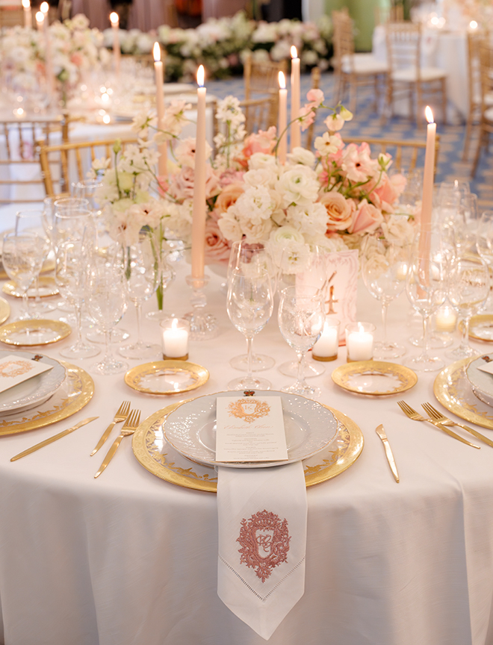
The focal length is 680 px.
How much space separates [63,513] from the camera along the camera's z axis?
1.10 m

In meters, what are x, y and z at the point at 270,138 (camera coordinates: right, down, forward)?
(0.06, -0.47, 1.75)

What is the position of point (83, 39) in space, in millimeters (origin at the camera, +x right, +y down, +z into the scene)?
(-1089, -1886, 4559)

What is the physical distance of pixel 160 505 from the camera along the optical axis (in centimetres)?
104

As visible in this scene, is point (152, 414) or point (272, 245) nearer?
point (152, 414)

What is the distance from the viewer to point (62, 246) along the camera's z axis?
159 centimetres

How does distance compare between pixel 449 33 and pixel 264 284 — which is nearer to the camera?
pixel 264 284

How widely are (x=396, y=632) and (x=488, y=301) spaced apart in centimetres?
96

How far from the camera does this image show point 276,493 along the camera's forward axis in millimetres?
1027

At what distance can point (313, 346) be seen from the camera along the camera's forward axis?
148 cm

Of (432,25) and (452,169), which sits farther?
(432,25)

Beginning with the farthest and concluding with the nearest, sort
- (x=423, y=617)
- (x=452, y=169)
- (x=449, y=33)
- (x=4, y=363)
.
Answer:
(x=449, y=33), (x=452, y=169), (x=4, y=363), (x=423, y=617)

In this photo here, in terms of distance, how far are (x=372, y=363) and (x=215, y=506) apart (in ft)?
1.83

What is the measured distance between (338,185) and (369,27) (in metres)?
12.6

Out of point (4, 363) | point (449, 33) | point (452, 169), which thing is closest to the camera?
point (4, 363)

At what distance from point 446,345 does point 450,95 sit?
25.9ft

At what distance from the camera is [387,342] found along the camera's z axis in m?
1.59

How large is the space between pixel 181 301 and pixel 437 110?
7961mm

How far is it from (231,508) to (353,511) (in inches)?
7.5

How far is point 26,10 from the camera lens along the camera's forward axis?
4352mm

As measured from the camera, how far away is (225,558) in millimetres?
1036

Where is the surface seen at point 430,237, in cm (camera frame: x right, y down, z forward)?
(41, -19, 152)

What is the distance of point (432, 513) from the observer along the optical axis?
1069 millimetres
